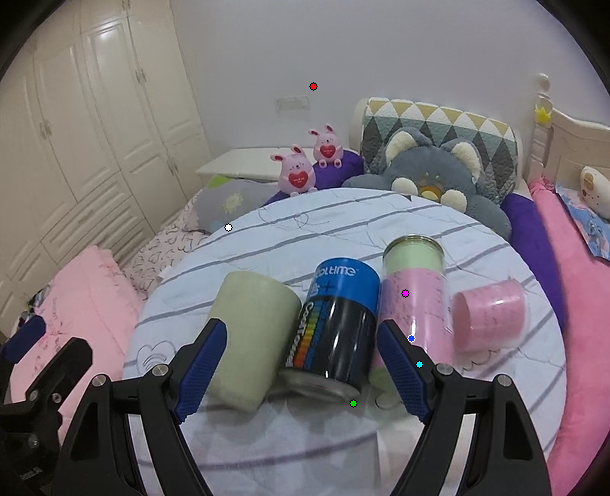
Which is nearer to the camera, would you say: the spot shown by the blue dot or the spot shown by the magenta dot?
the spot shown by the blue dot
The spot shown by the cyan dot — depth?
approximately 7.6 cm
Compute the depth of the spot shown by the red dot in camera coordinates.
approximately 98.2 cm
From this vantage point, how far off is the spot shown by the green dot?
approximately 16.8 cm
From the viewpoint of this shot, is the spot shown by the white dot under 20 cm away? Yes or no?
no
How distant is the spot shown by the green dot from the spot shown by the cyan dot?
approximately 12.1 cm
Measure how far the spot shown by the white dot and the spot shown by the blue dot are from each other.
approximately 32.7 cm
